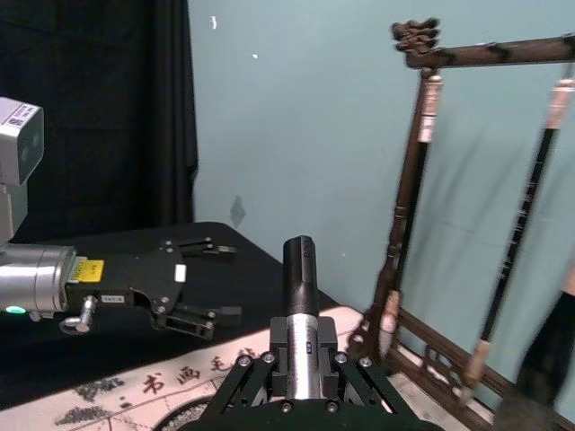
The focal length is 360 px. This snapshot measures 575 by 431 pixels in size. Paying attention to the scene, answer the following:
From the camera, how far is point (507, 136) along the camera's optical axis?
338 mm

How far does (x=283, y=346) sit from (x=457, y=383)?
0.22 meters

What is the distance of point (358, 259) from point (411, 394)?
18.9 centimetres

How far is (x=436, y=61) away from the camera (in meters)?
0.28

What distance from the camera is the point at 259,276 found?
1.987 ft

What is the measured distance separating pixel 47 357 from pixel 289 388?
0.37 meters

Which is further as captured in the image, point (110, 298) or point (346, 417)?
point (110, 298)

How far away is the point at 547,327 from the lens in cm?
21.0

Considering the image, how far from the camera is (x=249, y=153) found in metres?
0.73

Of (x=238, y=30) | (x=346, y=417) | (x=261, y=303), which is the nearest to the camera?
(x=346, y=417)

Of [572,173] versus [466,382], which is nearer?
[466,382]

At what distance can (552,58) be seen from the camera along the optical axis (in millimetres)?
218

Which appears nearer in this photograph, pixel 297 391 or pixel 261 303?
pixel 297 391

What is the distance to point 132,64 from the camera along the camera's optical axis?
0.84 m

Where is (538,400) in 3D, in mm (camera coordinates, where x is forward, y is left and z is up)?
(217, -157, -114)

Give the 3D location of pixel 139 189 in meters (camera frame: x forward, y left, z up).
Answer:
(0.927, 0.383, 0.068)

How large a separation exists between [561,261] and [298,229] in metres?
0.38

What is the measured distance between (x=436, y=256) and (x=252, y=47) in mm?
518

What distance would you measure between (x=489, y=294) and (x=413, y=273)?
9.0cm

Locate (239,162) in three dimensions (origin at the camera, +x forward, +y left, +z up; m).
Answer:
(0.768, 0.100, 0.116)

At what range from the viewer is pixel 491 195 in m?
0.35

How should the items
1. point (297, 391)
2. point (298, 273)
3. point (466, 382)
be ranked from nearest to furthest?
1. point (297, 391)
2. point (298, 273)
3. point (466, 382)

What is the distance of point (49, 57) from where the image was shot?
2.412 feet
